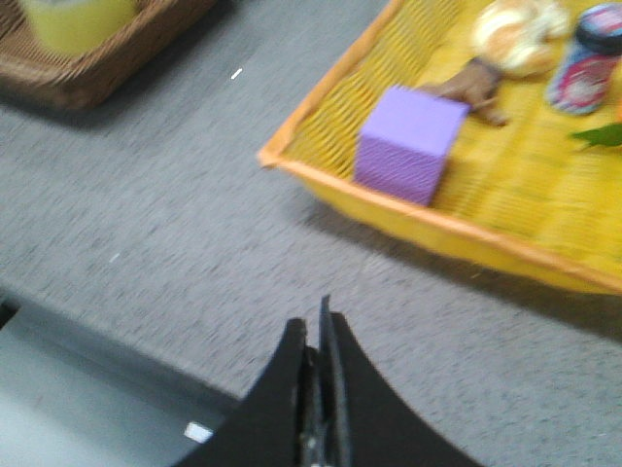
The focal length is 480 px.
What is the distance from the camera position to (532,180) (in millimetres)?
385

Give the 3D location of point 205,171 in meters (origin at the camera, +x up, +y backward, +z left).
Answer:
(0.044, -0.420, 0.090)

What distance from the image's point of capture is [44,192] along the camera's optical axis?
411 millimetres

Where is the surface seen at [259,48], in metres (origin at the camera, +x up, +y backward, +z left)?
(0.196, -0.543, 0.055)

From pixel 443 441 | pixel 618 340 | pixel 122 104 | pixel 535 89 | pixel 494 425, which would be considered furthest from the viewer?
pixel 122 104

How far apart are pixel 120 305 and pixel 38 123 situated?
0.797 ft

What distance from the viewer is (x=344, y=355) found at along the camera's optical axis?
91mm

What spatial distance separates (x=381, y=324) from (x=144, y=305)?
0.165 meters

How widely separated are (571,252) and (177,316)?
0.911 feet

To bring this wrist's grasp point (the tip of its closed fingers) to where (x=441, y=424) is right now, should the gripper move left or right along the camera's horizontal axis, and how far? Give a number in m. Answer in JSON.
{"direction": "right", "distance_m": 0.074}

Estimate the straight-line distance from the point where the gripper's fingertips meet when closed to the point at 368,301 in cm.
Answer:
22.0

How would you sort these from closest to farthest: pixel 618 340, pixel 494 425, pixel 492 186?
pixel 494 425
pixel 618 340
pixel 492 186

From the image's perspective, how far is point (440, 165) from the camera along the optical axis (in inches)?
12.66

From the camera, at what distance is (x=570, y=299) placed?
12.81 inches

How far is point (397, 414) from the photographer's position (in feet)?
0.237

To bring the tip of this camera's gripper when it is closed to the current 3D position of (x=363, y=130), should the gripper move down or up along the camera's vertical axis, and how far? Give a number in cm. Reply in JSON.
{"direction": "up", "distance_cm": 9.5}

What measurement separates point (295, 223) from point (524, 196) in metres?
0.179

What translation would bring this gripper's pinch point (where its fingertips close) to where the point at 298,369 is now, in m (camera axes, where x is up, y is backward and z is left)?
(0.005, 0.030, 0.005)

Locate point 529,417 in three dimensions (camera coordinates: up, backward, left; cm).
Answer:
(-11.2, -27.8, -12.7)

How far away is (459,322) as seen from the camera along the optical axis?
318 millimetres

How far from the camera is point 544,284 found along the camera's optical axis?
1.093 feet

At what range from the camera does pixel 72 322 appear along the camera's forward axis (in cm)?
33.8

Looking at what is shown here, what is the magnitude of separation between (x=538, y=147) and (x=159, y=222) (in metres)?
0.321

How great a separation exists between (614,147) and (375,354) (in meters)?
0.276

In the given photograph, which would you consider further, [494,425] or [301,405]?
[494,425]

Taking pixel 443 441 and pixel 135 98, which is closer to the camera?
pixel 443 441

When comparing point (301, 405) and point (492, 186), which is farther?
point (492, 186)
